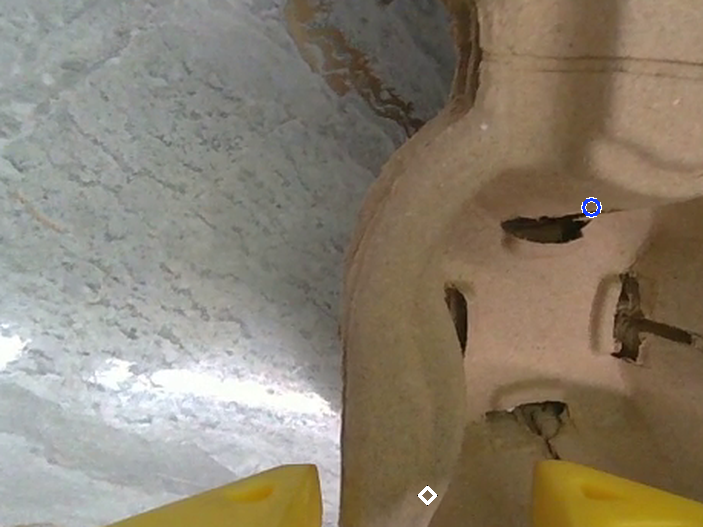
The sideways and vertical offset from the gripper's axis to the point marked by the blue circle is 3.0 cm right and 3.5 cm up.
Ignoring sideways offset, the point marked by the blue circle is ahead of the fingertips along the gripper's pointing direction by 3.3 cm.
